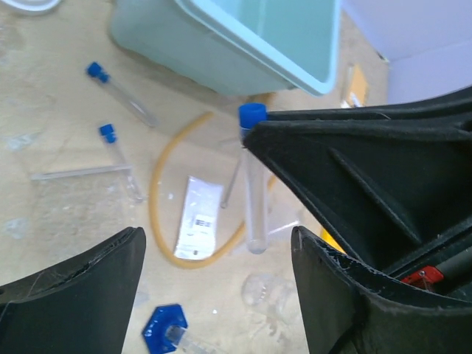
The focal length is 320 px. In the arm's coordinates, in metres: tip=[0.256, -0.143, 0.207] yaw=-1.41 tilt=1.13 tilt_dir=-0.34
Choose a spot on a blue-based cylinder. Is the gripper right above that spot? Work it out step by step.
Blue-based cylinder: at (167, 332)
Where the gripper would land: (68, 219)
Gap right in the image ≈ 0.107 m
Gap up in the image ≈ -0.128 m
Image right, in the arm's axes = (cos(yaw), sin(yaw)) = (cos(-1.41), sin(-1.41)) = (0.160, -0.987)
Image up, in the arm's axes = (-sin(yaw), cos(yaw)) = (0.987, 0.160)
Move = gap right · image right + gap up · image up = 0.107 · (0.160, -0.987) + (-0.128) · (0.987, 0.160) = (-0.109, -0.126) m
New position = tip + move = (0.256, -0.143) + (-0.109, -0.126) = (0.147, -0.269) m
Distance to move = √((-0.109)² + (-0.126)²) = 0.167 m
Lined up (within 0.02 m)? 0.167 ≥ 0.02, so no
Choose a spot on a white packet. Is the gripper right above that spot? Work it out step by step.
White packet: at (200, 217)
Where the gripper would land: (68, 219)
Gap right in the image ≈ 0.151 m
Gap up in the image ≈ -0.002 m
Image right, in the arm's axes = (cos(yaw), sin(yaw)) = (cos(-1.41), sin(-1.41)) = (0.160, -0.987)
Image up, in the arm's axes = (-sin(yaw), cos(yaw)) = (0.987, 0.160)
Move = gap right · image right + gap up · image up = 0.151 · (0.160, -0.987) + (-0.002) · (0.987, 0.160) = (0.022, -0.149) m
New position = tip + move = (0.256, -0.143) + (0.022, -0.149) = (0.278, -0.292) m
Distance to move = √(0.022² + (-0.149)²) = 0.151 m
Lined up (within 0.02 m)? 0.151 ≥ 0.02, so no
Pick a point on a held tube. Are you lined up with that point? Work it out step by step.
Held tube: at (254, 184)
Where the gripper would land: (68, 219)
Gap right in the image ≈ 0.032 m
Gap up in the image ≈ 0.025 m
Image right, in the arm's axes = (cos(yaw), sin(yaw)) = (cos(-1.41), sin(-1.41)) = (0.160, -0.987)
Image up, in the arm's axes = (-sin(yaw), cos(yaw)) = (0.987, 0.160)
Move = gap right · image right + gap up · image up = 0.032 · (0.160, -0.987) + 0.025 · (0.987, 0.160) = (0.030, -0.028) m
New position = tip + move = (0.256, -0.143) + (0.030, -0.028) = (0.286, -0.171) m
Distance to move = √(0.030² + (-0.028)²) = 0.041 m
Lined up (within 0.02 m)? 0.041 ≥ 0.02, so no
